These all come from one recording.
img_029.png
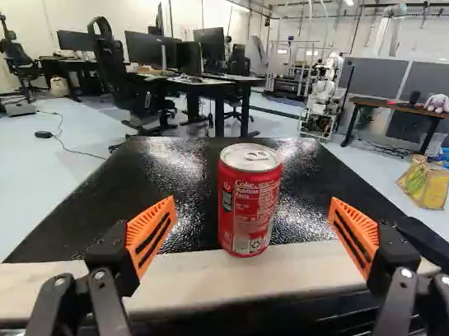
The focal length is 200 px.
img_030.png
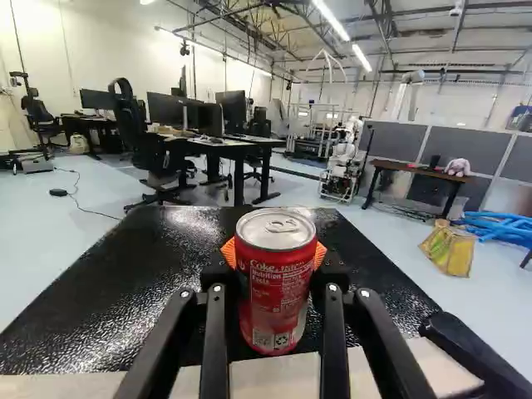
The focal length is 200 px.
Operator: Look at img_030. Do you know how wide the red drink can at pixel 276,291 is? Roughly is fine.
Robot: 5 centimeters
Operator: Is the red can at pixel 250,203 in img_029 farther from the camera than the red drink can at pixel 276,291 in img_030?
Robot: yes
